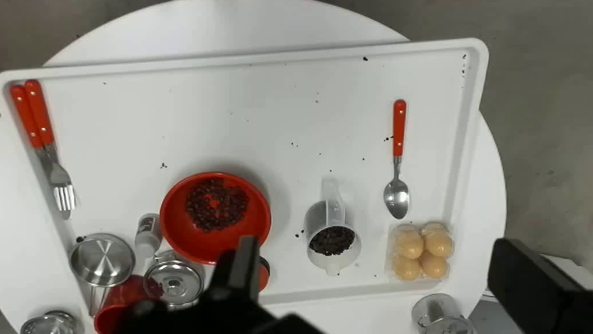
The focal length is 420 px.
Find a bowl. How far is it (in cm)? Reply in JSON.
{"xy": [197, 244], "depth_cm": 68.8}
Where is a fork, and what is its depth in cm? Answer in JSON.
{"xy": [59, 178], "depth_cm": 63.0}
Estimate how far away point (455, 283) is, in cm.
81.6
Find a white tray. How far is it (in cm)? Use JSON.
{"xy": [276, 119], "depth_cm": 61.5}
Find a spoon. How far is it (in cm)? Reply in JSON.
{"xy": [397, 189], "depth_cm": 68.4}
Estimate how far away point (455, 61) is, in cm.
58.4
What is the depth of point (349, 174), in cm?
67.2
